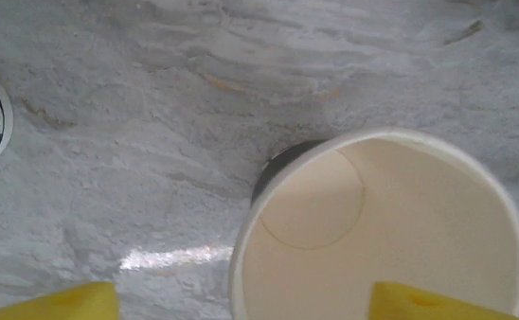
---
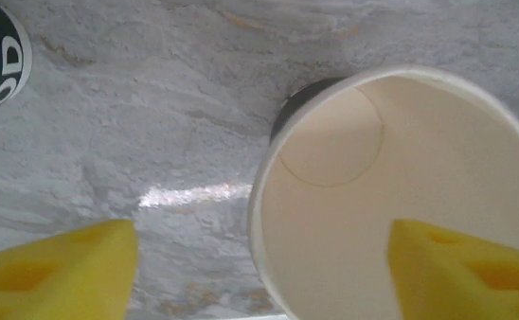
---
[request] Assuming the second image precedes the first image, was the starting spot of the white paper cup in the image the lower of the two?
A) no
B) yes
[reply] A
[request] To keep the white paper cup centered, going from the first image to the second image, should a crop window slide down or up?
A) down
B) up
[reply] B
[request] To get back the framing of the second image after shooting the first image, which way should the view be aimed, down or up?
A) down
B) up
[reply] A
